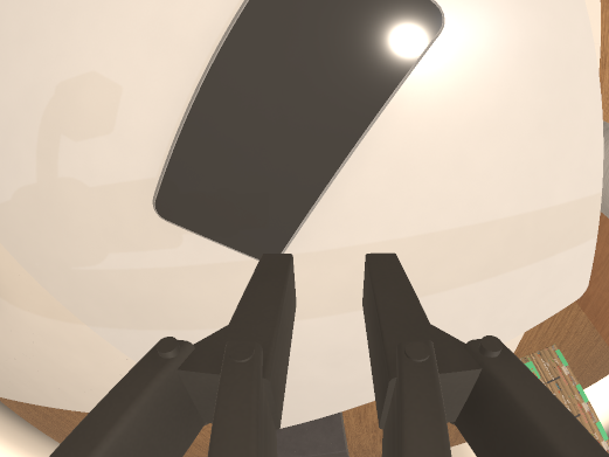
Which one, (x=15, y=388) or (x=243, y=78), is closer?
(x=243, y=78)

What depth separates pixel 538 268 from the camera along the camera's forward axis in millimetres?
200

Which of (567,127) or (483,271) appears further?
(483,271)

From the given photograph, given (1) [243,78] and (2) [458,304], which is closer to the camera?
(1) [243,78]

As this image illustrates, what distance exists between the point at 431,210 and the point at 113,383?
1.101 ft

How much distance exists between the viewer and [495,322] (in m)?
0.233

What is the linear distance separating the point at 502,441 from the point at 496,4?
0.170m

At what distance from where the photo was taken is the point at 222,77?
0.382 feet

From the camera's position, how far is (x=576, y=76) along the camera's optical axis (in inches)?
4.66

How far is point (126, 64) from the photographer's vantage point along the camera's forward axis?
114mm

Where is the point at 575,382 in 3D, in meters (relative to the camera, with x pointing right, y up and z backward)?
(2.070, -1.165, -1.538)

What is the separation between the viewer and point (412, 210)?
166mm

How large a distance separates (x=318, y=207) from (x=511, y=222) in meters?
0.128

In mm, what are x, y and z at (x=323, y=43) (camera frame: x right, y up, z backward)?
(6, 74, -111)

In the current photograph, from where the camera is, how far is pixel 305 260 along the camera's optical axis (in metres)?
0.180

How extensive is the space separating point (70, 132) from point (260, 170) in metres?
0.106

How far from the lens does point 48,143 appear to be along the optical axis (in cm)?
12.8
